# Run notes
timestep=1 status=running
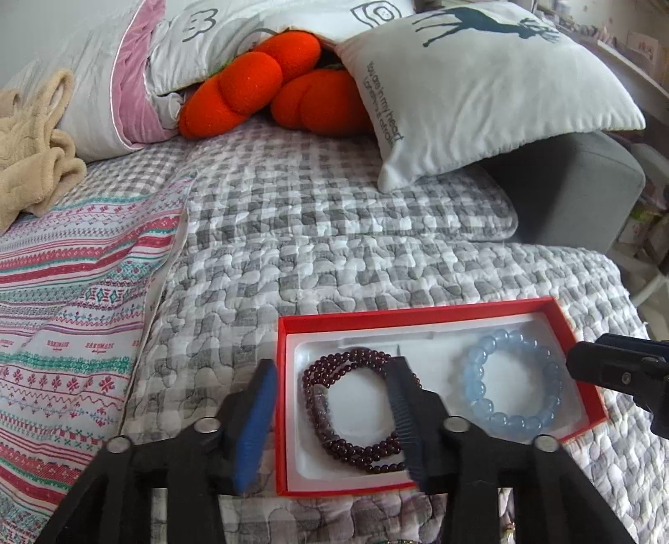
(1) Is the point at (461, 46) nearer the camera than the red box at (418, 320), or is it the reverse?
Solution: red box at (418, 320)
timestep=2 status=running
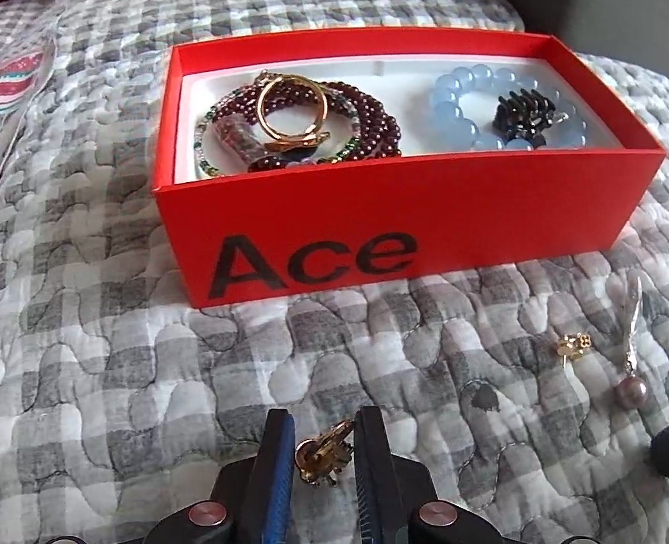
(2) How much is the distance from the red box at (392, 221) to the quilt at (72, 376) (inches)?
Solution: 4.8
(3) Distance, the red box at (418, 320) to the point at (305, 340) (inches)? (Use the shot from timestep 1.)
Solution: 2.6
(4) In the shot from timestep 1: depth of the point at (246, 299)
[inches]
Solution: 9.5
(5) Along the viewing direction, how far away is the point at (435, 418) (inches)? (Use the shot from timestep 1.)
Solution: 3.3
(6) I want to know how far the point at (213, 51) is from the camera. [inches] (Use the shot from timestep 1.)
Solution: 20.4
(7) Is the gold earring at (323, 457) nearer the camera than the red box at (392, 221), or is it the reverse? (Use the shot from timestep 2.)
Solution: gold earring
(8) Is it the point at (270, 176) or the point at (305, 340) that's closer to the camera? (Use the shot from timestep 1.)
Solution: point at (305, 340)
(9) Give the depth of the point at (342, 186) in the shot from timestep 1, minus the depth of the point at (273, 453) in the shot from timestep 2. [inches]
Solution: 11.5
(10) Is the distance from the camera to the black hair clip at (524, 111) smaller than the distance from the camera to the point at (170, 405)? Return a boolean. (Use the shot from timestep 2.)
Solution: false
